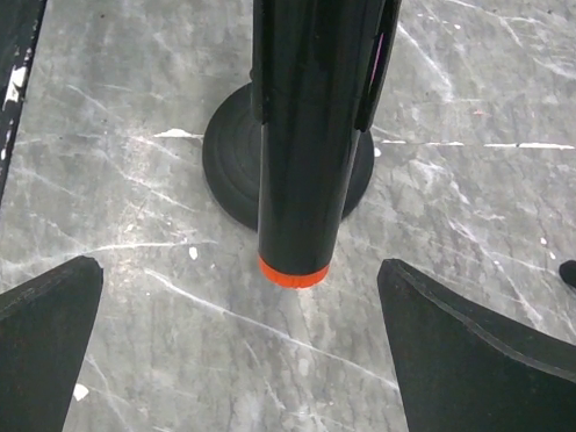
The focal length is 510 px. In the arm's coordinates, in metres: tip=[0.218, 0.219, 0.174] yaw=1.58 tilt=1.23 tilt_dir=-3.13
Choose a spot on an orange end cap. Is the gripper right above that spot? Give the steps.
Orange end cap: at (294, 281)
Going straight down, the gripper lands at: (247, 338)
Error right in the image ≈ 0.022 m
Error up in the image ≈ 0.011 m
Image right, in the arm's axes = (cos(yaw), sin(yaw)) = (cos(1.58), sin(1.58)) = (-0.009, 1.000)
Image up, in the arm's axes = (-sin(yaw), cos(yaw)) = (-1.000, -0.009)
Move = error right × image right + error up × image up = 0.022 × (-0.009, 1.000) + 0.011 × (-1.000, -0.009) = (-0.011, 0.022) m
New position = tip + move = (0.218, 0.219) + (-0.011, 0.022) = (0.207, 0.241) m
Distance to move = √((-0.011)² + 0.022²) = 0.025 m
Lined up (within 0.02 m)? 0.025 ≥ 0.02, so no
